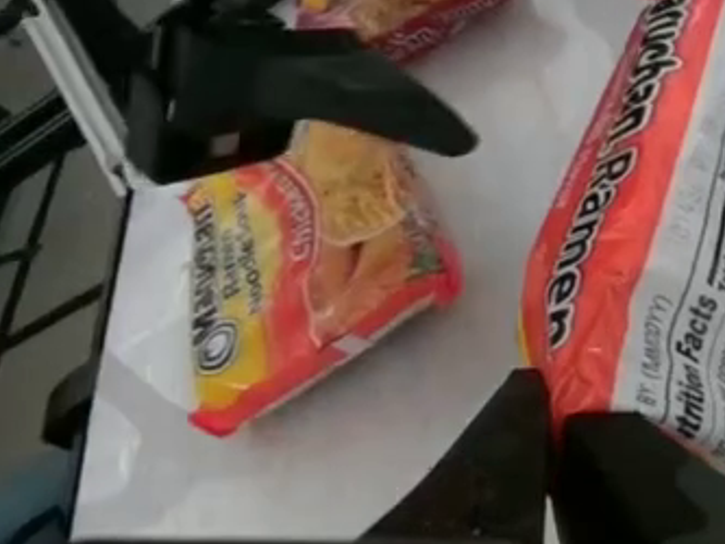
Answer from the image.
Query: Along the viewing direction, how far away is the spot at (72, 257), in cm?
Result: 251.5 cm
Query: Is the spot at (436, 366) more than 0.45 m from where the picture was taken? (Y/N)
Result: N
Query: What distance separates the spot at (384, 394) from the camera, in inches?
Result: 10.0 in
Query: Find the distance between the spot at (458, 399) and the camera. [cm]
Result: 23.6 cm
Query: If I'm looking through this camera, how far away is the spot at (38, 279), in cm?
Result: 257.4 cm
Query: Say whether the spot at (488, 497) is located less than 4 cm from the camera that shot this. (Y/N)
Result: N
